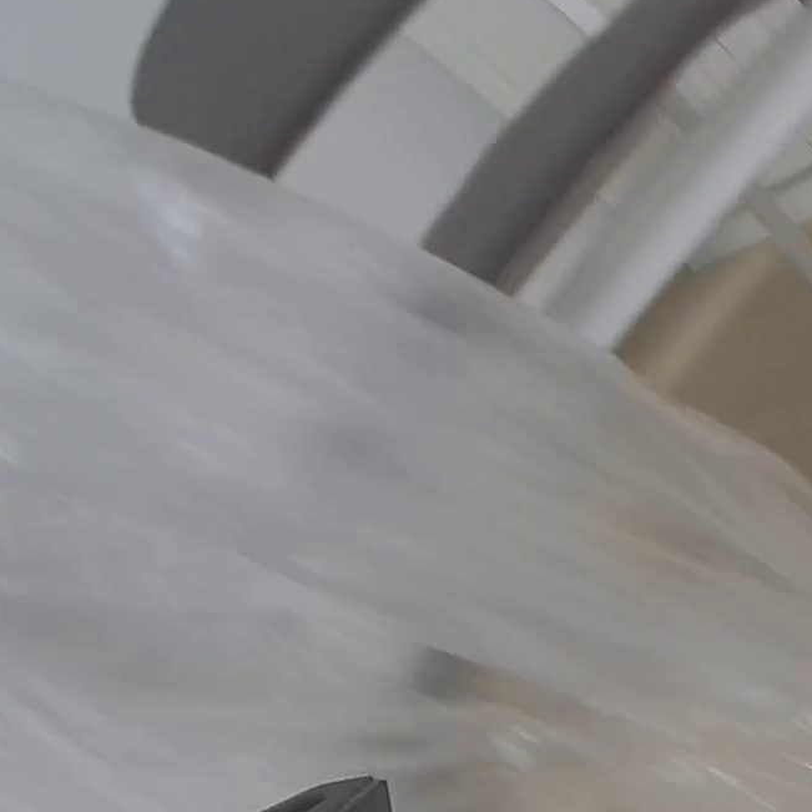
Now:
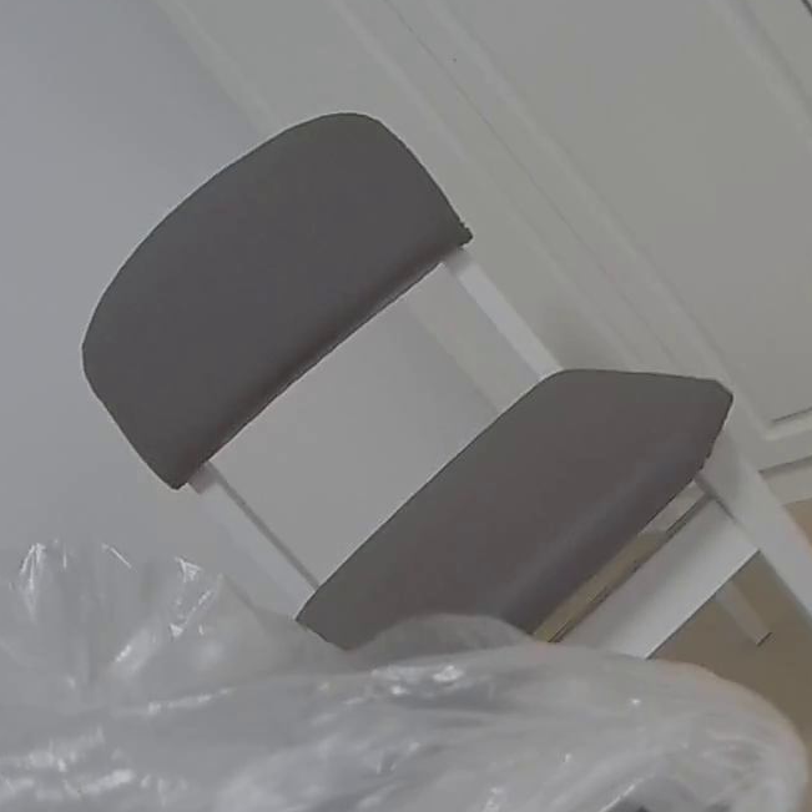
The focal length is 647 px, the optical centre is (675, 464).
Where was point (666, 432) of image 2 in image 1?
out of view
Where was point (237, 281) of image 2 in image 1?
out of view
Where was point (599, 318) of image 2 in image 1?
hidden
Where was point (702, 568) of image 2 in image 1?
out of view
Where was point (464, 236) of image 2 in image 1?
out of view
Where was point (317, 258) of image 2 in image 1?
out of view
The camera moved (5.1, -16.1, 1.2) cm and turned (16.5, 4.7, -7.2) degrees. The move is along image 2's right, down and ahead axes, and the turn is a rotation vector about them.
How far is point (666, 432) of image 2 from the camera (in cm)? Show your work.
Same point in image 1: out of view, so can't triangulate
Depth by eye ~ 30.9 cm
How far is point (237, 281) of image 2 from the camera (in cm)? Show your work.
Same point in image 1: out of view, so can't triangulate
Depth by eye ~ 51.8 cm
